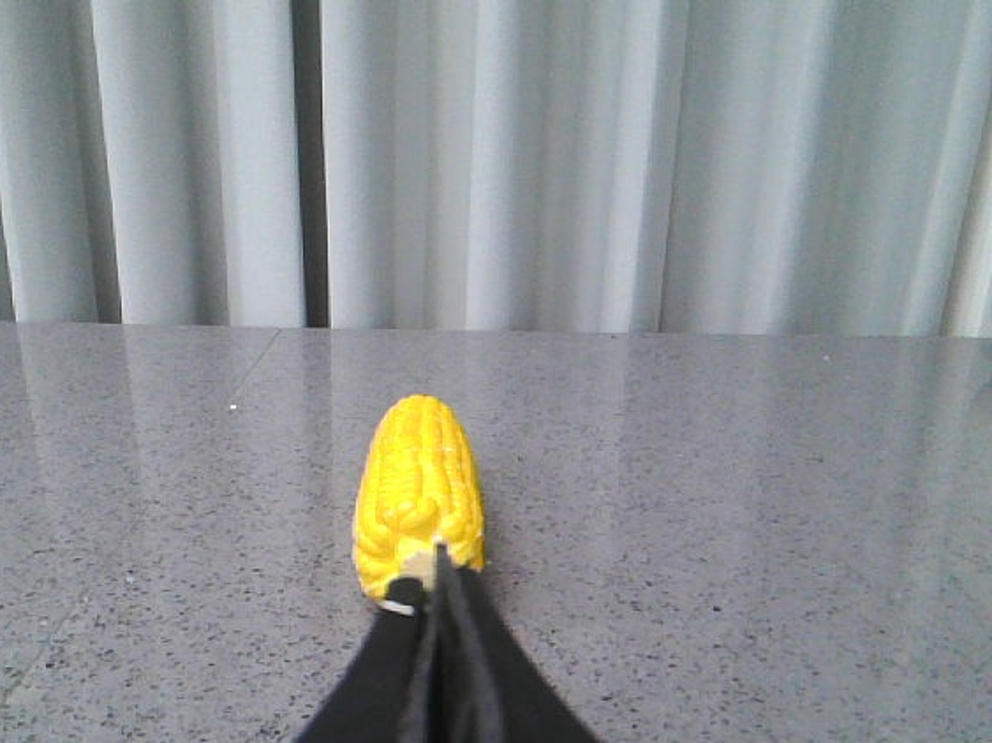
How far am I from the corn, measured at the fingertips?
180 millimeters.

